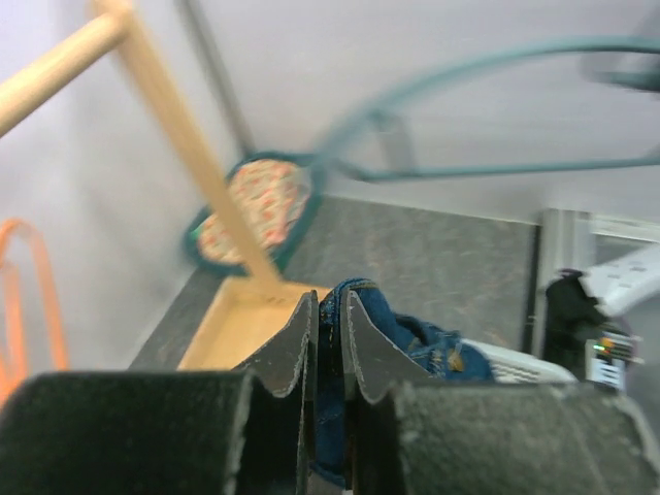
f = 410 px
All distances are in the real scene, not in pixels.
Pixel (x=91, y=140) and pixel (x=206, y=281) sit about 37.0 centimeters from each other.
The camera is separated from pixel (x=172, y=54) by 80.8 centimeters.
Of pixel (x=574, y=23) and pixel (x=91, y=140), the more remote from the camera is pixel (x=91, y=140).
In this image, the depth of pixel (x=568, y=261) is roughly 78.1 centimeters.
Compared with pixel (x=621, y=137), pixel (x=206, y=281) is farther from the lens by 22.1 centimeters.
